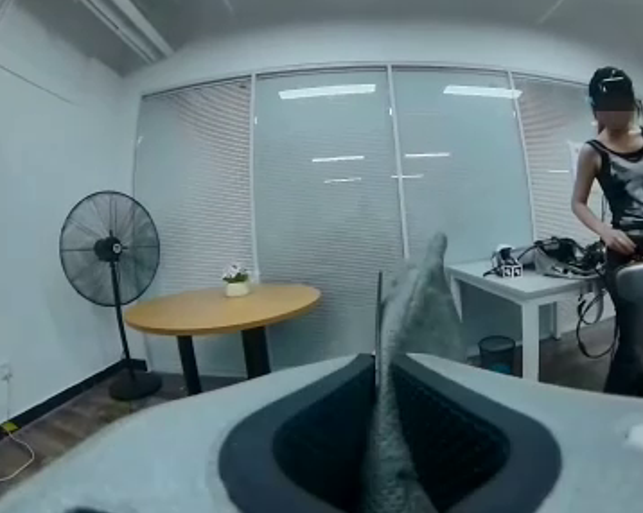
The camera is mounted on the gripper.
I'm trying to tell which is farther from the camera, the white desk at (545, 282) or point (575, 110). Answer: Point (575, 110) is further away.
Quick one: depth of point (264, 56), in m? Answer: Its depth is about 1.930 meters.
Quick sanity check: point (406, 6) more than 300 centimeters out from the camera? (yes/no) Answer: no
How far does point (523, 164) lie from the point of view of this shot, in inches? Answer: Its depth is about 68.8 inches.
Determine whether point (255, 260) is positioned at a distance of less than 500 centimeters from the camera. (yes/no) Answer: yes
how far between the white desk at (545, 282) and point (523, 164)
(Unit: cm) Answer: My estimate is 137.2 centimeters.
